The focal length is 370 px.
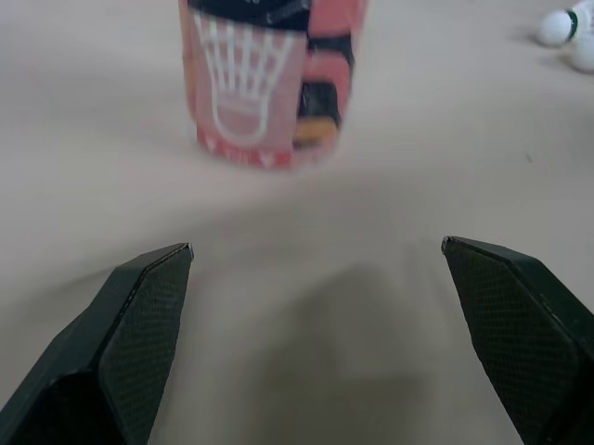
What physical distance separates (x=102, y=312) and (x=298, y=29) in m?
0.097

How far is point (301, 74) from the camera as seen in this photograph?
12.4cm

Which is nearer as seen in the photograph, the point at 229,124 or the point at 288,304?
the point at 288,304

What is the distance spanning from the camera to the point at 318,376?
0.296 feet

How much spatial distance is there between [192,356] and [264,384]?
0.061 ft

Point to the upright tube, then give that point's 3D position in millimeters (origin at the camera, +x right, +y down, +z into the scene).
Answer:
[269,83], at (-10, -47, 123)

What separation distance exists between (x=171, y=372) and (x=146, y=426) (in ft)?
0.058

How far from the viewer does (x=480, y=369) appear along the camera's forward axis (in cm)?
9.1

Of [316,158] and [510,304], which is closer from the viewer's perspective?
[510,304]

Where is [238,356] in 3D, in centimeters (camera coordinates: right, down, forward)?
(-1.5, 3.4, 9.0)

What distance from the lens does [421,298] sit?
0.350ft

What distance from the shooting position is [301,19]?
4.37 inches

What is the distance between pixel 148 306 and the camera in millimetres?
73

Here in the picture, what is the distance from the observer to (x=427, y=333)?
0.325 ft

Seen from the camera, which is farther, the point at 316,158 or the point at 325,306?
the point at 316,158

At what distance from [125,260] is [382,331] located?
0.245 ft

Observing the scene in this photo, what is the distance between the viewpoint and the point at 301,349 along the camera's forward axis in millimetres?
95

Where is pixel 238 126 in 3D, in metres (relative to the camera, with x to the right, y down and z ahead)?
(-0.022, -0.035, 0.132)
